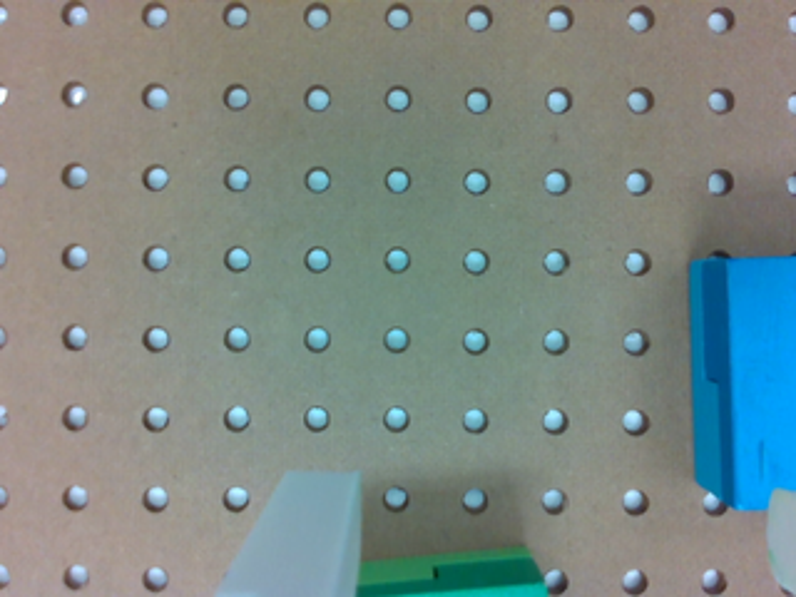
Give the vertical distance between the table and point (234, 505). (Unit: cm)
Its height is 0.0 cm.
